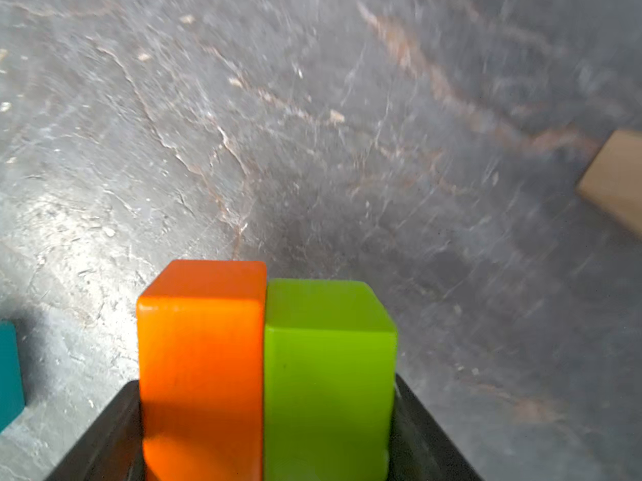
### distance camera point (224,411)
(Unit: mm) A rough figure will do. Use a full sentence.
Seen from the camera, point (224,411) lies at a depth of 78 mm.

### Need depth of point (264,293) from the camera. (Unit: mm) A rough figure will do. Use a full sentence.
Relative to the camera, point (264,293) sits at a depth of 81 mm.

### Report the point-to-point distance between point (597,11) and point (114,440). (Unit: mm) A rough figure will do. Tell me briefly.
Straight-line distance, point (597,11) to point (114,440): 230 mm.

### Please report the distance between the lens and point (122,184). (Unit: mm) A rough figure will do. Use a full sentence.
The z-distance from the camera to point (122,184) is 141 mm.

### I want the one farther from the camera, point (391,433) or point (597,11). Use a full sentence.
Of point (391,433) and point (597,11), the camera is farther from point (597,11).

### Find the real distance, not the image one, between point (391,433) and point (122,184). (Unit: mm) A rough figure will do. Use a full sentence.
As the crow flies, point (391,433) to point (122,184) is 134 mm.

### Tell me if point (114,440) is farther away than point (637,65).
no

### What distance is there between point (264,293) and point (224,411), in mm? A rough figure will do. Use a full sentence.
Between point (264,293) and point (224,411), the distance is 26 mm.

